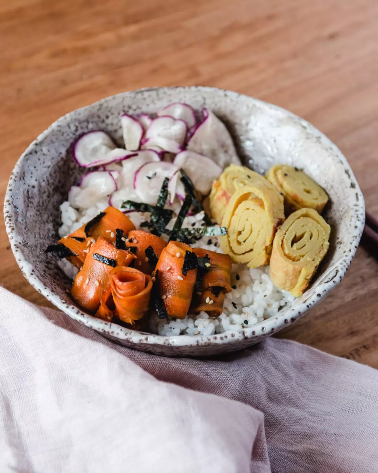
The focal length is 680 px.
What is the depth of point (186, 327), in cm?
31.3
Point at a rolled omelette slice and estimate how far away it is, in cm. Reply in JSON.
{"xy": [298, 250], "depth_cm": 31.8}
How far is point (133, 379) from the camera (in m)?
0.277
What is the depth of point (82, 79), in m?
0.447
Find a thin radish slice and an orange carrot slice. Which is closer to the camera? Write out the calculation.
Thin radish slice: pixel (213, 141), depth ≈ 37.5 cm
Orange carrot slice: pixel (175, 280), depth ≈ 30.4 cm
Depths: 30.4 < 37.5
Closer to the camera: orange carrot slice
